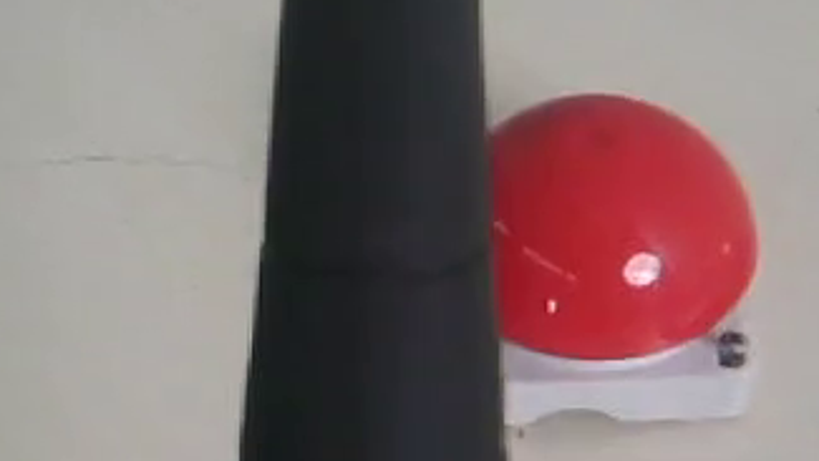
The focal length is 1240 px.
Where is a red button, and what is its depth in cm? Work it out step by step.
Pixel: (623, 227)
Opposite edges: (622, 98), (628, 355)
Apparent size = sqrt((628 - 622)^2 + (355 - 98)^2) = 257 px
True size: about 7.4 cm
Distance = focal length * true size / apparent size = 1240 * 7.4 / 257 = 35.7 cm
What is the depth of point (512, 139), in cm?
34.6
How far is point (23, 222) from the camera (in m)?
0.457
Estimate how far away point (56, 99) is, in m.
0.496
